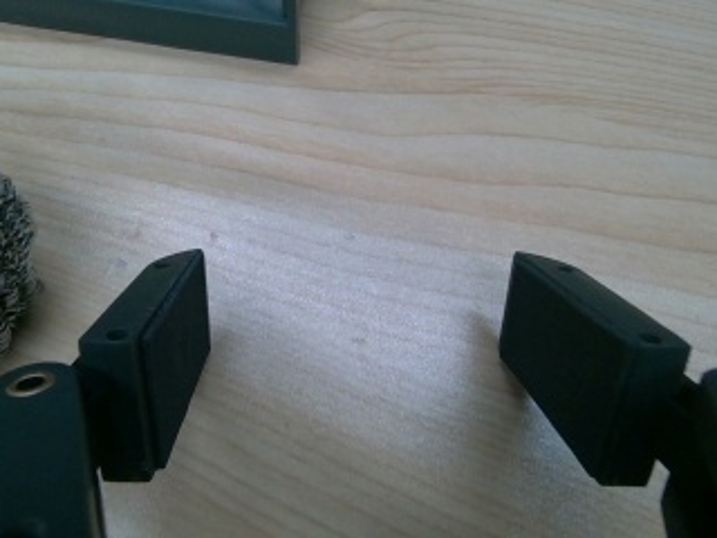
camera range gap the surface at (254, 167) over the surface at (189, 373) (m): 0.05
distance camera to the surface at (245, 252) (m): 0.11
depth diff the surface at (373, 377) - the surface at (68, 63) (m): -0.04
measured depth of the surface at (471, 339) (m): 0.11
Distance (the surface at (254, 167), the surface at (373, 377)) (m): 0.06
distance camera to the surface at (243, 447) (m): 0.09
